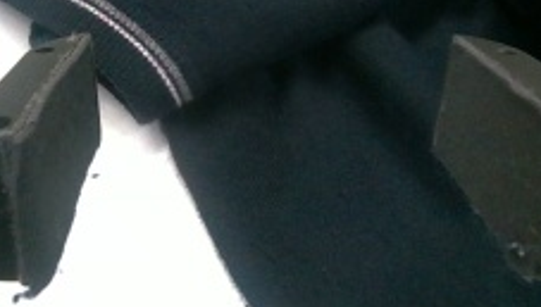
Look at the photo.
Prompt: How far does the spot at pixel (320, 284) lie from the point of view of this shot? Tell me briefly.
Response: About 19.1 centimetres from the camera.

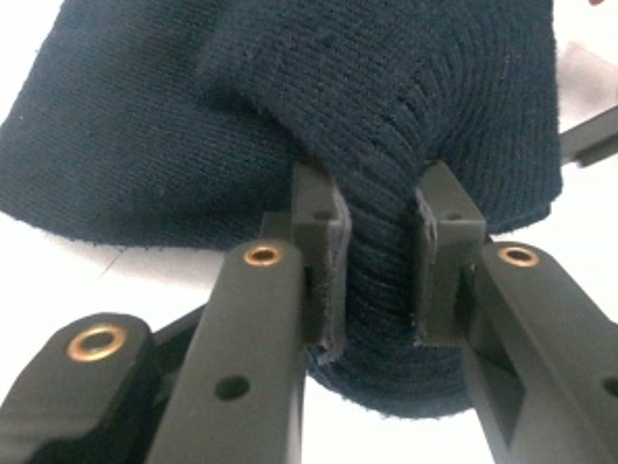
Prompt: How far does the spot at pixel (9, 308) lie from the point of view of this shot? Tell me briefly.
Response: About 15.7 centimetres from the camera.

